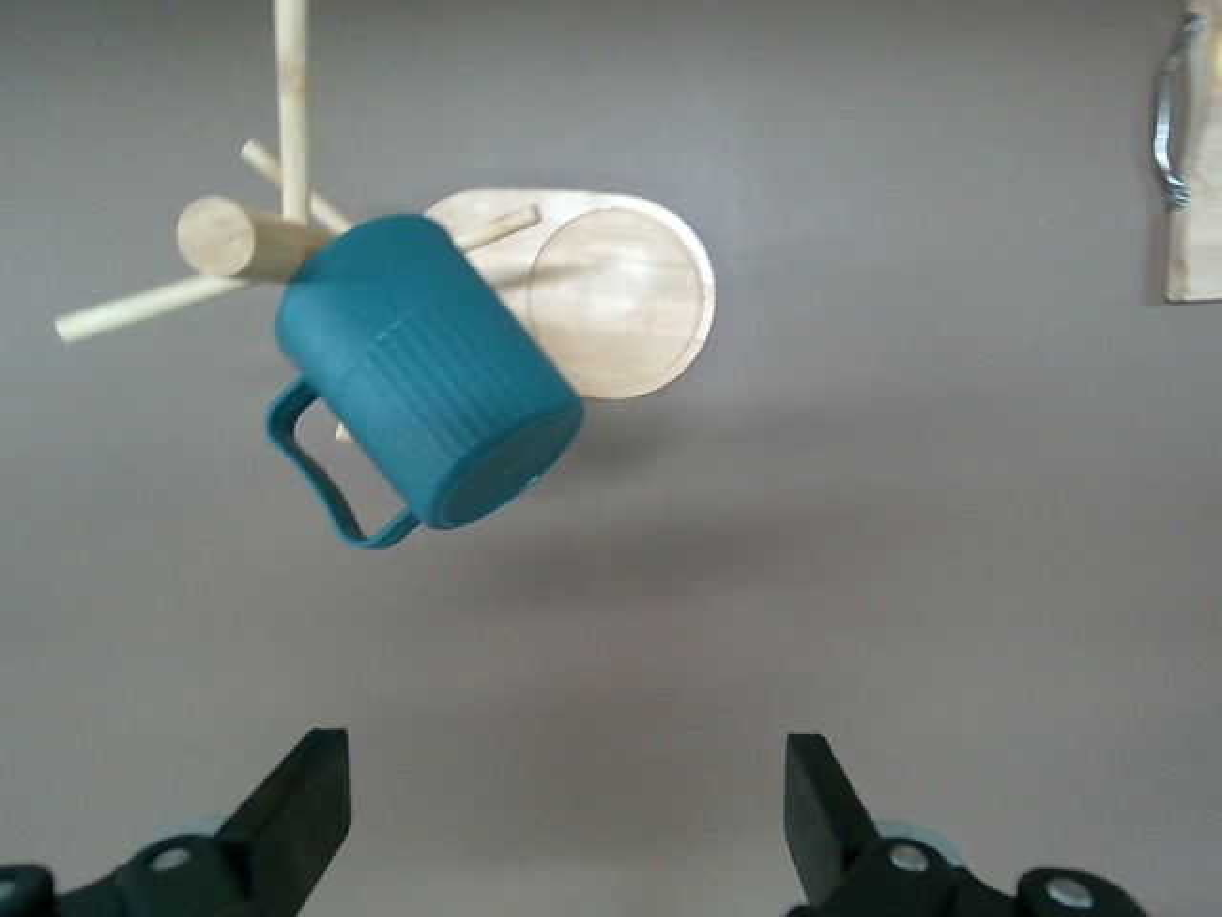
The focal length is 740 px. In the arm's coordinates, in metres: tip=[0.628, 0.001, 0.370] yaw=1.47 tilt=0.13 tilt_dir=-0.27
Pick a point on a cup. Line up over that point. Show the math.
Cup: pixel (396, 335)
Where the gripper would land: (613, 439)
Gap right in the picture ≈ -0.067 m
Gap up in the picture ≈ 0.087 m
Picture right, in the arm's axes = (cos(yaw), sin(yaw)) = (cos(1.47), sin(1.47)) = (0.101, 0.995)
Picture up, in the arm's axes = (-sin(yaw), cos(yaw)) = (-0.995, 0.101)
Move = gap right * picture right + gap up * picture up = -0.067 * (0.101, 0.995) + 0.087 * (-0.995, 0.101) = (-0.093, -0.058) m
Goal = tip + move = (0.628, 0.001) + (-0.093, -0.058) = (0.535, -0.057) m
Distance to move = sqrt((-0.093)^2 + (-0.058)^2) = 0.110 m
Lined up before moving (within 0.02 m)? 0.110 >= 0.02, so no
